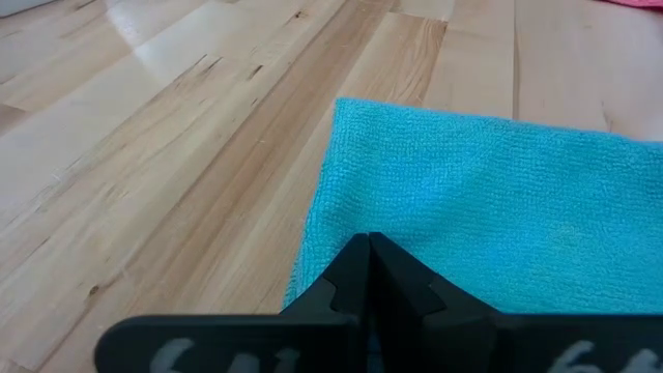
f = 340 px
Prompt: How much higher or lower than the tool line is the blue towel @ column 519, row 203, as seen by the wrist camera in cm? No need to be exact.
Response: Up by 1 cm.

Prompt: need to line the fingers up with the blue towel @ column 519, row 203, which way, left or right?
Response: Right.

